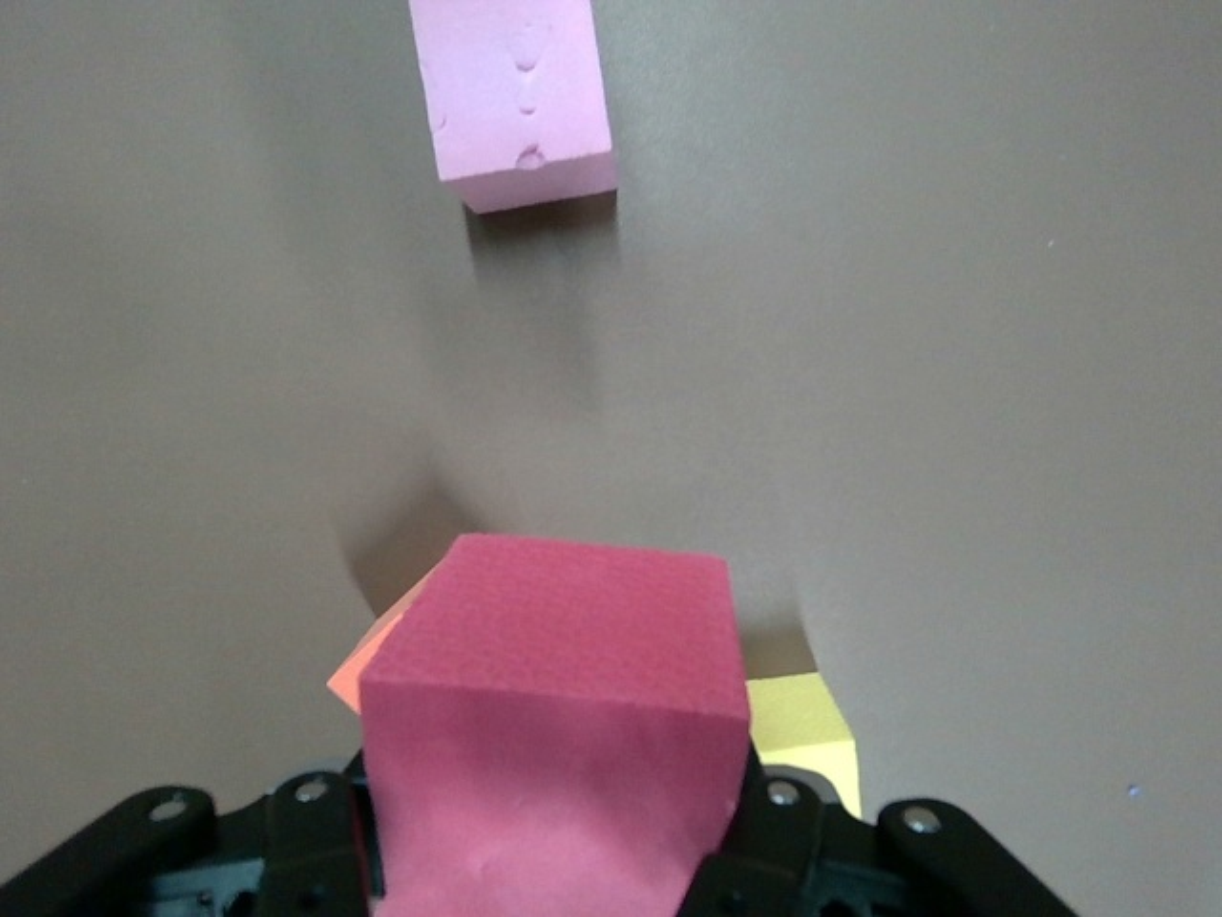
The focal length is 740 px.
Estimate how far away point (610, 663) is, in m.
0.118
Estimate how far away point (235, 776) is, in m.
0.354
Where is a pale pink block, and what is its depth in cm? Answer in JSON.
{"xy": [510, 71], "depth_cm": 24.4}
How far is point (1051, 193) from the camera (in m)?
0.302
